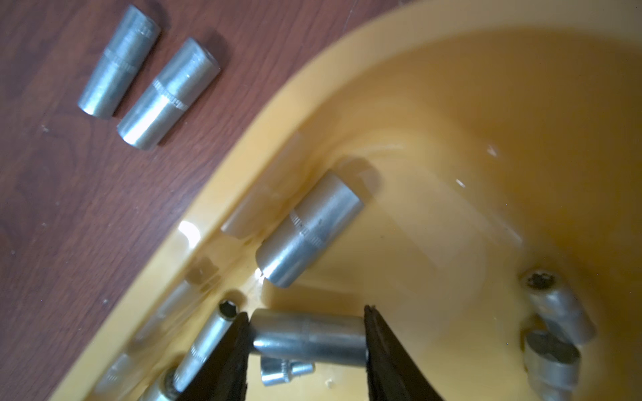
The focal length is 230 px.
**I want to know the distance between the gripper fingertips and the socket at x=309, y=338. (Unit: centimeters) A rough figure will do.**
Approximately 1 cm

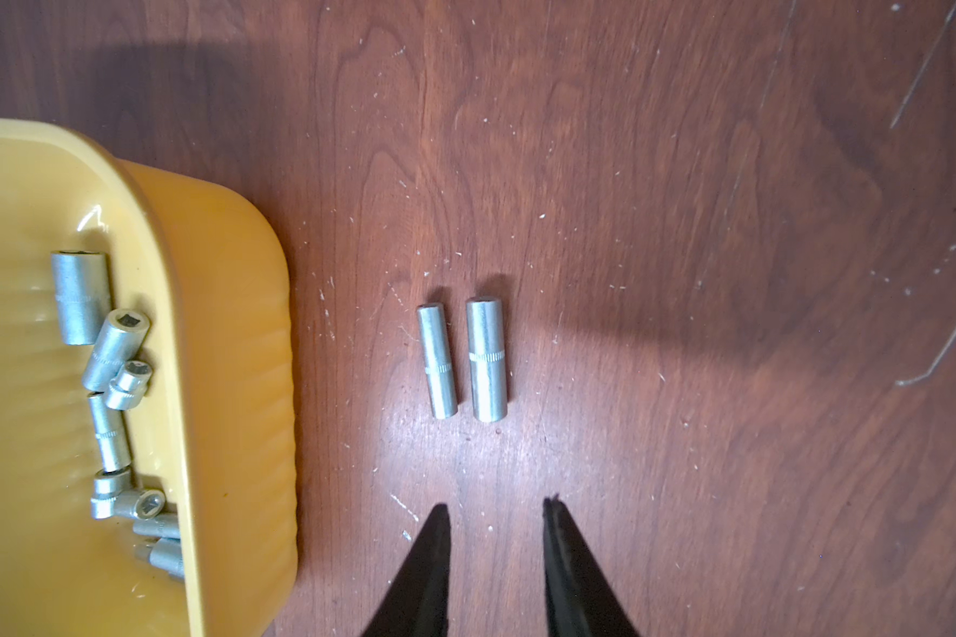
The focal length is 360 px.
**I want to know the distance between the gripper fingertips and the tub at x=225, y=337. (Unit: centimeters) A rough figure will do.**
Approximately 12 cm

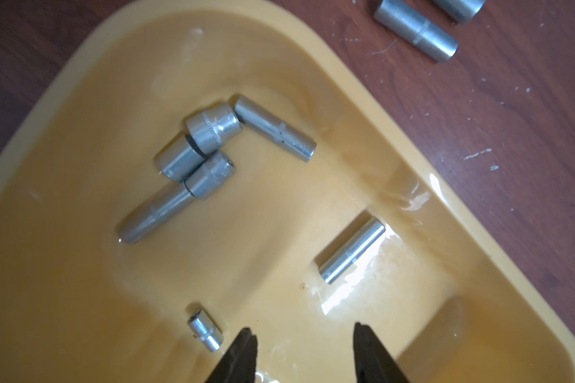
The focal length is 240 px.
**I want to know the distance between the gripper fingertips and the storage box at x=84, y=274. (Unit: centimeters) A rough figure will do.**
Approximately 12 cm

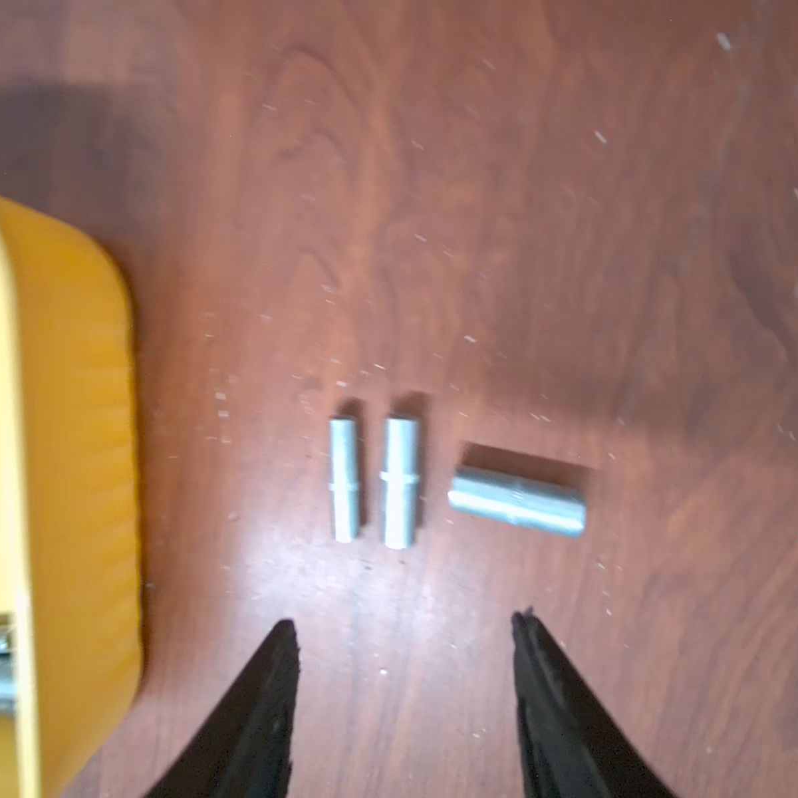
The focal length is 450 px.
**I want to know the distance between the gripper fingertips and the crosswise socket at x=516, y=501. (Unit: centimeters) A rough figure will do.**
Approximately 8 cm

